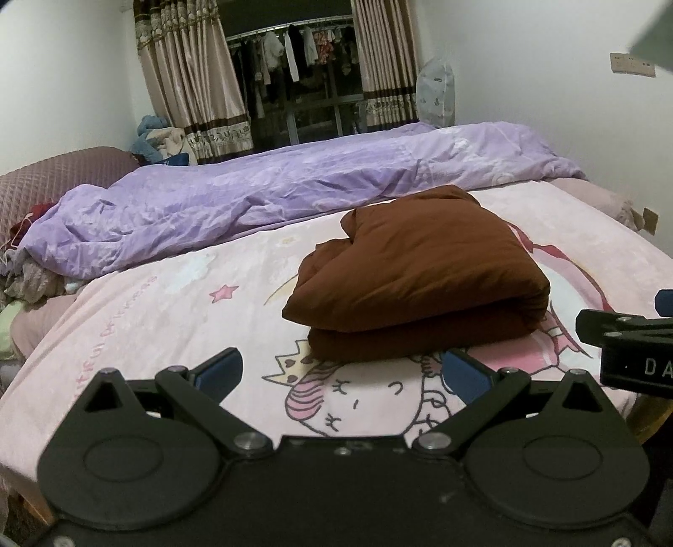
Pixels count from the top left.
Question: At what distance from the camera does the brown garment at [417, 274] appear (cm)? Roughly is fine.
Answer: 28 centimeters

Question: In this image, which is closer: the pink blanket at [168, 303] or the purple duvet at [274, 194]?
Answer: the pink blanket

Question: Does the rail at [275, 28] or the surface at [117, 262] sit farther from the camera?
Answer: the rail at [275, 28]

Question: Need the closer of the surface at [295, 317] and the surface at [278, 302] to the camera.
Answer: the surface at [295, 317]

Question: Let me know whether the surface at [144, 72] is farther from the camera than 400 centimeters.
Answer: no

